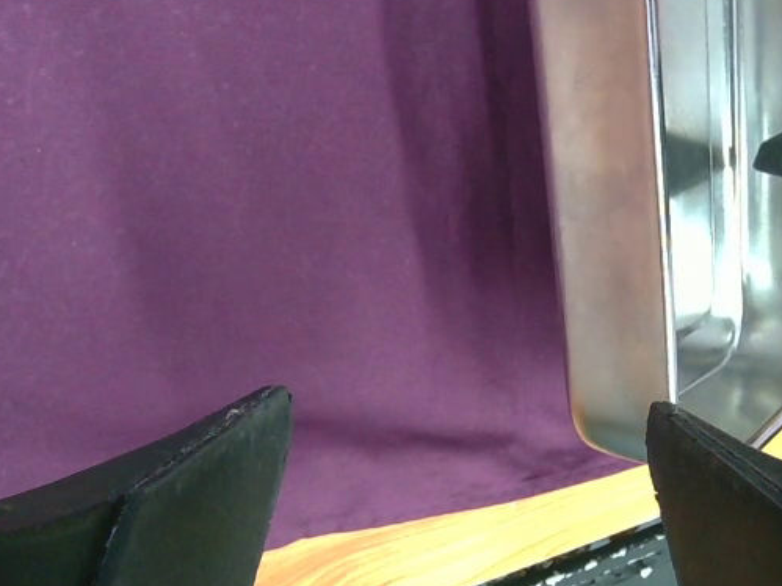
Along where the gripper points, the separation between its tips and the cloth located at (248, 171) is 4.1 in.
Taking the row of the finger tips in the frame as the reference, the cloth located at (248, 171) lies above it.
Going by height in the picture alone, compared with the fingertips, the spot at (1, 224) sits higher.
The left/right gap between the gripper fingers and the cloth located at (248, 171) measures 3.2 in to the left.
